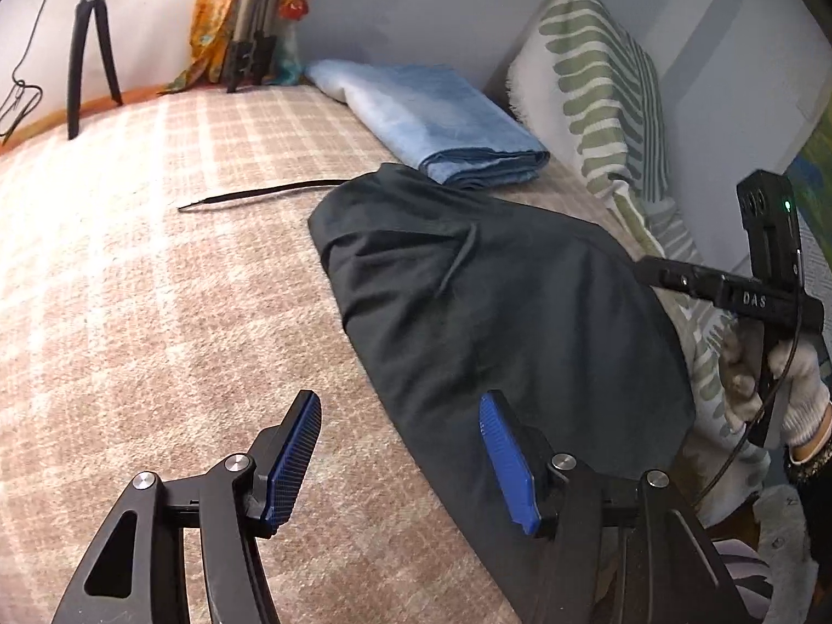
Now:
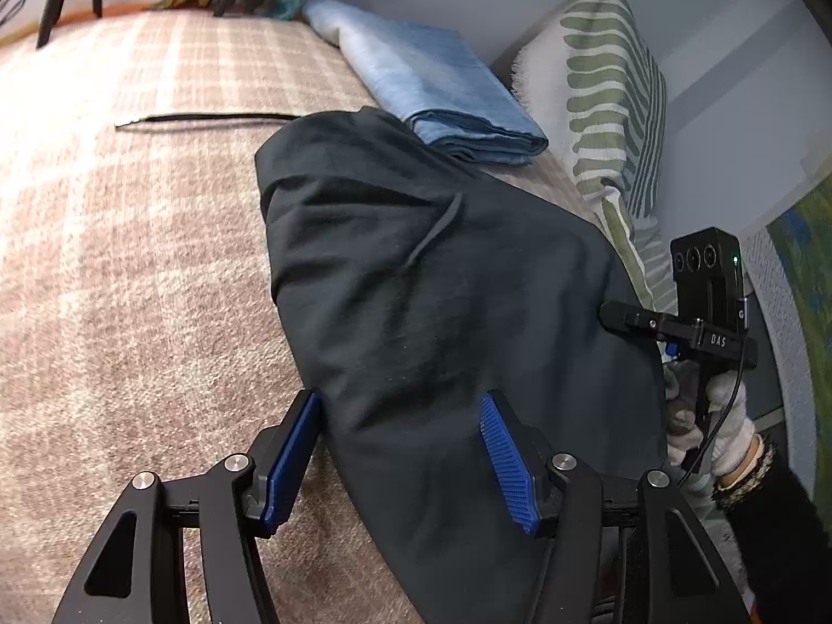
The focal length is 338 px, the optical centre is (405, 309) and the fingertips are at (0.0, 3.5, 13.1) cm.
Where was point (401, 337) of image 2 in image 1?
[443, 343]
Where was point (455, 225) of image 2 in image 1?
[475, 251]
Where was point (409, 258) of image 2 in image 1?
[441, 285]
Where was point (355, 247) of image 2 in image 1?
[401, 282]
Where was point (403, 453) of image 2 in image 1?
[452, 441]
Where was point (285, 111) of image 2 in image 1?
[317, 177]
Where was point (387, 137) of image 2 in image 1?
[407, 187]
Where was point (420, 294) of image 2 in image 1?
[454, 309]
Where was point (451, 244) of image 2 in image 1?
[473, 267]
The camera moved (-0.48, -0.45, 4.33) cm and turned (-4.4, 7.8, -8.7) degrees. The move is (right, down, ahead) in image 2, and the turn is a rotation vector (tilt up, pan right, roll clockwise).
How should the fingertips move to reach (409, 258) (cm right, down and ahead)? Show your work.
Match in image 1: (441, 285)
Lens distortion: small
With the camera's turn undone = (441, 285) rotated by (4.4, -7.8, 8.7) degrees = (400, 261)
Parallax in x = 400 − 409 = -9 px, too small to triangulate
Depth by eye ≈ 15.6 cm
Right of the camera = (x − centre x) × depth ÷ focal length = (409 − 405) × 15.6 ÷ 338 = 0.2 cm
Down from the camera = (y − centre y) × depth ÷ focal length = (258 − 309) × 15.6 ÷ 338 = -2.4 cm
Offset = (right, down, depth) − fingertips = (0.2, -2.4, 15.6) − (0.0, 3.5, 13.1) = (0.2, -5.9, 2.5) cm
Would closing now pinch that exact spot? no
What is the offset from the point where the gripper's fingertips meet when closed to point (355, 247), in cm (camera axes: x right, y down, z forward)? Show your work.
Match in image 1: (401, 282)
Lens distortion: small
With the camera's turn undone = (401, 282) rotated by (4.4, -7.8, 8.7) degrees = (361, 251)
Parallax in x = 361 − 355 = 6 px, too small to triangulate
Depth by eye ≈ 14.5 cm
Right of the camera = (x − centre x) × depth ÷ focal length = (355 − 405) × 14.5 ÷ 338 = -2.1 cm
Down from the camera = (y − centre y) × depth ÷ focal length = (247 − 309) × 14.5 ÷ 338 = -2.7 cm
Offset = (right, down, depth) − fingertips = (-2.1, -2.7, 14.5) − (0.0, 3.5, 13.1) = (-2.1, -6.2, 1.4) cm
Would closing now pinch that exact spot? no
